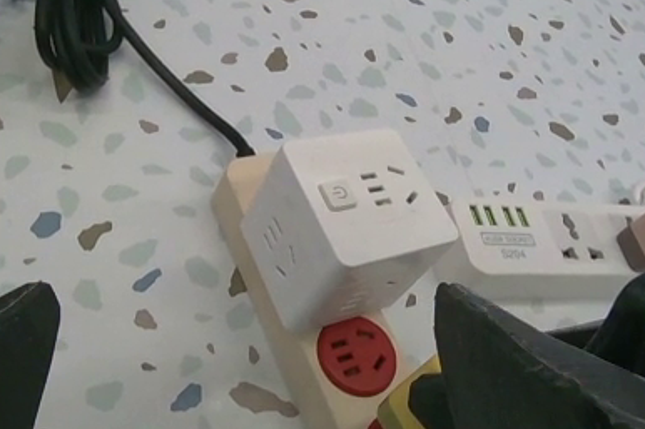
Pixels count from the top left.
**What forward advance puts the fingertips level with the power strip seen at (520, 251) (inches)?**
4.9 inches

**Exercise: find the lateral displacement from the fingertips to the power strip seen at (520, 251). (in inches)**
5.4 inches right

